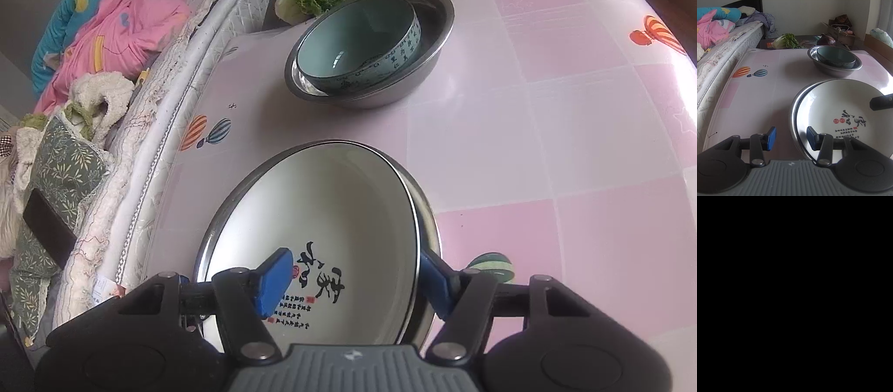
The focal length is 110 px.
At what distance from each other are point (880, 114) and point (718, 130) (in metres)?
0.31

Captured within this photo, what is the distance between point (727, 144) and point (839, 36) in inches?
65.66

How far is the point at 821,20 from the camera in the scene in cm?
142.6

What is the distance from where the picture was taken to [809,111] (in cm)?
17.9

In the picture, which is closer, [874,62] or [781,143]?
[781,143]

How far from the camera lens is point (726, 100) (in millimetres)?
243

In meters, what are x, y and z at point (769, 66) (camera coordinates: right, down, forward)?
(-0.082, -0.099, 0.340)

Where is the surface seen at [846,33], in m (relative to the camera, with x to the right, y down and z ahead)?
(0.698, -0.880, 1.216)

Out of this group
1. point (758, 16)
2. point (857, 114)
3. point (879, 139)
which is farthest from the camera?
point (758, 16)

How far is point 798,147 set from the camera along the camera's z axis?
0.13 metres

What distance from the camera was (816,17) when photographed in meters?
1.39

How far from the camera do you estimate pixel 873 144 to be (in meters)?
0.14

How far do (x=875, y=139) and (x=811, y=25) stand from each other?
1819 millimetres

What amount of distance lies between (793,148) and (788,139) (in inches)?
0.76

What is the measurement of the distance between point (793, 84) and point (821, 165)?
0.767 feet

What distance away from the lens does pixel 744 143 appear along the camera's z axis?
83mm

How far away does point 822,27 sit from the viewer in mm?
1515

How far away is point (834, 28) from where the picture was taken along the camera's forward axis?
4.337 feet

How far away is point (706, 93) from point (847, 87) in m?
0.42

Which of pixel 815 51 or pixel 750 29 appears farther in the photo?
pixel 750 29

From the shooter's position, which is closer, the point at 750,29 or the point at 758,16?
the point at 750,29

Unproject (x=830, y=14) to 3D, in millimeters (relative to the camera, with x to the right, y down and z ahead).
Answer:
(563, -1330, 1344)

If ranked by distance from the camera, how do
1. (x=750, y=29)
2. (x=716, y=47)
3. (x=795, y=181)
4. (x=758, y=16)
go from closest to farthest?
1. (x=795, y=181)
2. (x=716, y=47)
3. (x=750, y=29)
4. (x=758, y=16)
